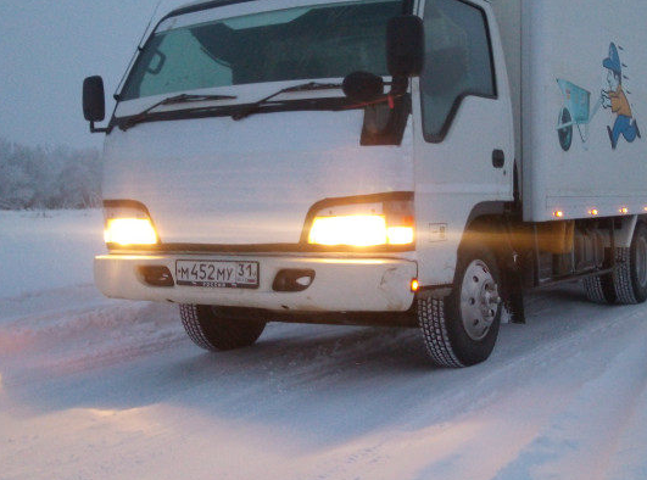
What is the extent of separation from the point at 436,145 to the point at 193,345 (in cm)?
289

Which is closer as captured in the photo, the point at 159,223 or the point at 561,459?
the point at 561,459

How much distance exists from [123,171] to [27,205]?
50057mm

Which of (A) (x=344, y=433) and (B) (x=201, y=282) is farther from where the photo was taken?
(B) (x=201, y=282)

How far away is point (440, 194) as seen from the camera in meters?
4.74

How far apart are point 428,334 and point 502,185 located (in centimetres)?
121

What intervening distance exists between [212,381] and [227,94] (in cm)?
179

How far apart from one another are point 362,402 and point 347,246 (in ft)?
2.93

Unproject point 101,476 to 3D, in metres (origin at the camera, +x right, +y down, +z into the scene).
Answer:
(-0.92, 0.98, 3.53)

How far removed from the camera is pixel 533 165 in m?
5.83

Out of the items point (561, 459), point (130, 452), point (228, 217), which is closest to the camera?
point (561, 459)

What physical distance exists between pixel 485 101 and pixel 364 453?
2.68 metres

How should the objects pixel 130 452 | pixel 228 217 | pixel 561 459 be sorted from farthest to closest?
1. pixel 228 217
2. pixel 130 452
3. pixel 561 459

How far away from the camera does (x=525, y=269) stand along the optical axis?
5.88m

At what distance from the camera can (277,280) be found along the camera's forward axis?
4.62 m

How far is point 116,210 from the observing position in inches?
209

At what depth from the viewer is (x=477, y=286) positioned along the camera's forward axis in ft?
17.3

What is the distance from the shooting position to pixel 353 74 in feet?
14.3

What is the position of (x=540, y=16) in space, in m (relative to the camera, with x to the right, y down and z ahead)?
(1.59, -1.64, 5.80)

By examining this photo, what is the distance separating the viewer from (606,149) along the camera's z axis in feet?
23.4

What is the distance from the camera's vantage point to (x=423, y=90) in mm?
4615

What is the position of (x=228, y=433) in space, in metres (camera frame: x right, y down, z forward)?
(-0.46, 0.95, 4.11)
